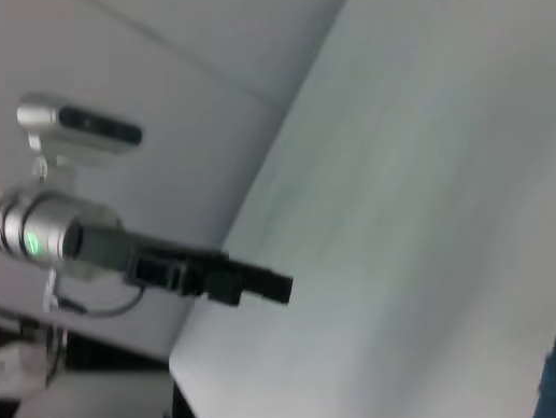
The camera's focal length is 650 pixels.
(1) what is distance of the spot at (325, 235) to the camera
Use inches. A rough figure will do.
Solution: 27 in
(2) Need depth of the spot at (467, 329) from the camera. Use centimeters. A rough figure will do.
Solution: 47 cm
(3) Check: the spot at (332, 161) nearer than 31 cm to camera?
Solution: Nope
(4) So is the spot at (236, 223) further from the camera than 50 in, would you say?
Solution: Nope
